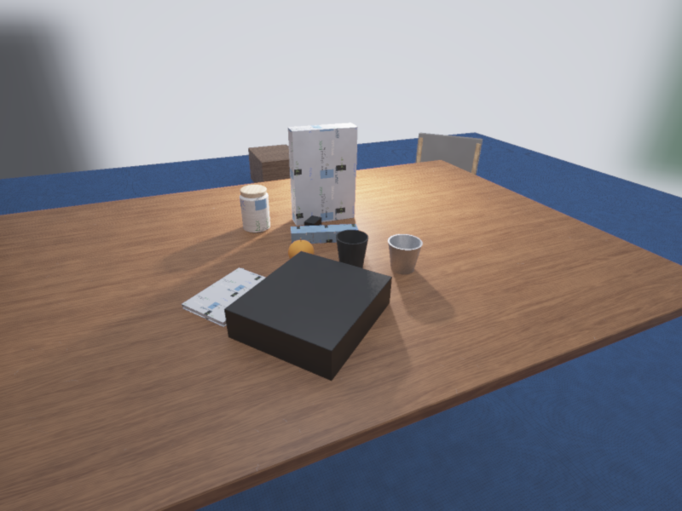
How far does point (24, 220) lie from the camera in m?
1.23

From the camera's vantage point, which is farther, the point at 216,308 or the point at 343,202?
the point at 343,202

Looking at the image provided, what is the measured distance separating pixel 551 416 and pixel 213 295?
63.69 inches

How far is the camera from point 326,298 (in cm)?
77.9

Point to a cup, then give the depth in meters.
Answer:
(402, 256), 0.954 meters

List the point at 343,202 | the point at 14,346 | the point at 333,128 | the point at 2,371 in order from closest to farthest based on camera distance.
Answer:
the point at 2,371 → the point at 14,346 → the point at 333,128 → the point at 343,202

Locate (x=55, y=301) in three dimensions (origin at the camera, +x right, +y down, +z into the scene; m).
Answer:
(-0.612, 0.098, 0.874)

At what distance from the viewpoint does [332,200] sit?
122.2 centimetres

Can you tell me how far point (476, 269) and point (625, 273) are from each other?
0.37m

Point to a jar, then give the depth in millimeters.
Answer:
(255,209), 1131 millimeters

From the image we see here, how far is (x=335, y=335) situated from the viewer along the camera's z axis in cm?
68.7

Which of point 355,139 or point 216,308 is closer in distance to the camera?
point 216,308

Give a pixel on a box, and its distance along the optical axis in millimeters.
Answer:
[319, 232], 1108 millimeters

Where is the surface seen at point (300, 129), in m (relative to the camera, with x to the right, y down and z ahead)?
(-0.110, -0.344, 1.105)

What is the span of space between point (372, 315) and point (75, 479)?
520 millimetres

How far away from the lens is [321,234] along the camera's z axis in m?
1.11

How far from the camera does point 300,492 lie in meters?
1.47

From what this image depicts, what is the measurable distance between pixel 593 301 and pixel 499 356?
320 millimetres

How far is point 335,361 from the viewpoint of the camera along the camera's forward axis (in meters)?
0.68

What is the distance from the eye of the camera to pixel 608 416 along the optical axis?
1780 millimetres
